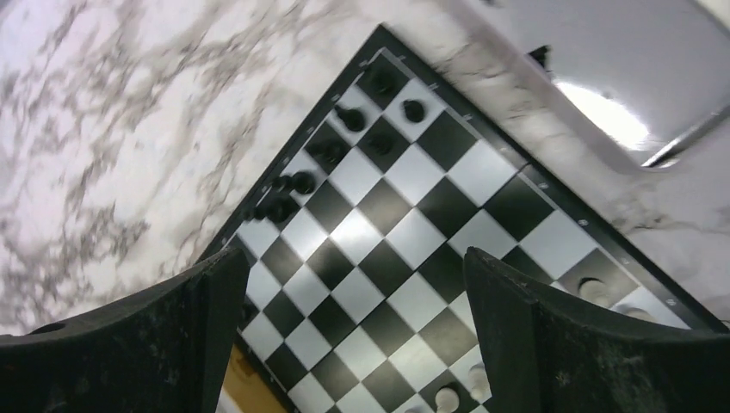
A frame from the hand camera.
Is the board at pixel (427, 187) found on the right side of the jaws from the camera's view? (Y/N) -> Y.
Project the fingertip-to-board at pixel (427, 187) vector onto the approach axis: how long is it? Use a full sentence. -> The approach-axis offset between the TCP and the board at pixel (427, 187) is 96 mm.
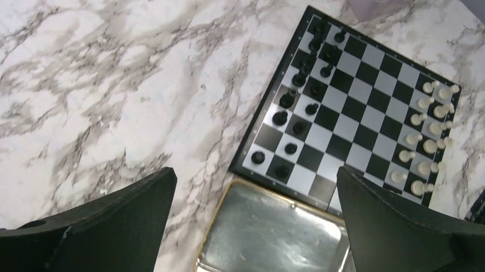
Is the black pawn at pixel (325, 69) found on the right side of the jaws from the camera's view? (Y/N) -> Y.
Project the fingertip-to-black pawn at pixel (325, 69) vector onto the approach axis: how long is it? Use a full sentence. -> The approach-axis offset between the TCP and the black pawn at pixel (325, 69) is 249 mm.
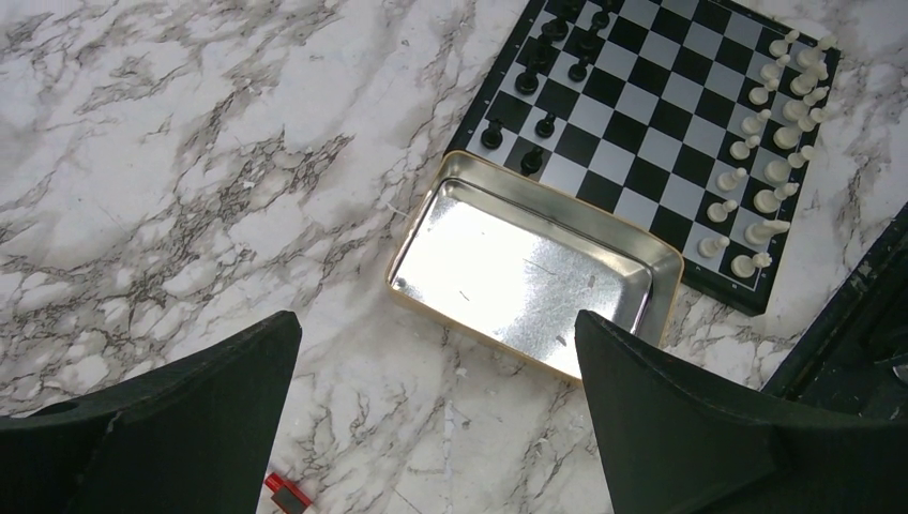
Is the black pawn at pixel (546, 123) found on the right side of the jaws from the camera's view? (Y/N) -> Y.
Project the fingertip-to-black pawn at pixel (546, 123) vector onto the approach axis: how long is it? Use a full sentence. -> The approach-axis offset between the TCP and the black pawn at pixel (546, 123) is 249 mm.
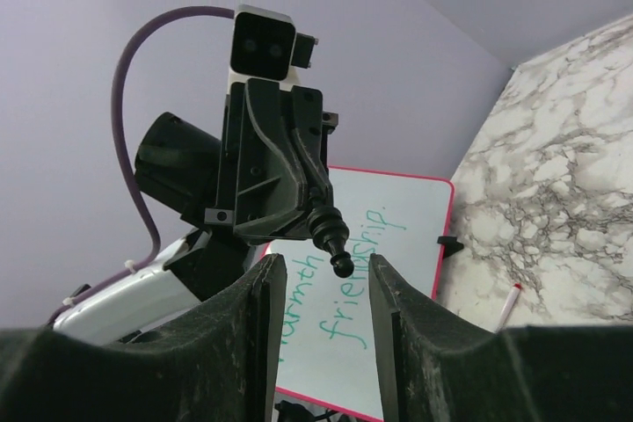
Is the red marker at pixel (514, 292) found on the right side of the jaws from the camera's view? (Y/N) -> Y.
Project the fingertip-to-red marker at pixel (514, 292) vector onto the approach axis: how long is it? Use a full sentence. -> The approach-axis offset between the TCP and the red marker at pixel (514, 292) is 138 mm.
